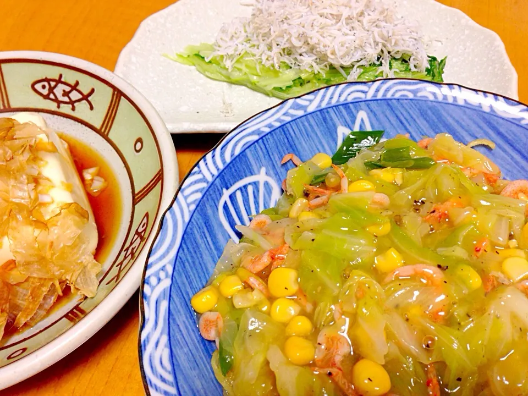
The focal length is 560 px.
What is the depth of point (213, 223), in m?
0.195
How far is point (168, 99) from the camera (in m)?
0.288
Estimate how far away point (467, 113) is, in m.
0.213
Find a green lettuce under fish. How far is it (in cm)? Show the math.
Location: (291, 76)
Opposite edges: (168, 56), (441, 78)
Span in pixels = √((441 − 168)² + (78 − 56)²) = 274 px
Real span ≈ 14.5 cm
Depth = focal length × real span / span in pixels = 560 × 14.5 / 274 = 29.6 cm
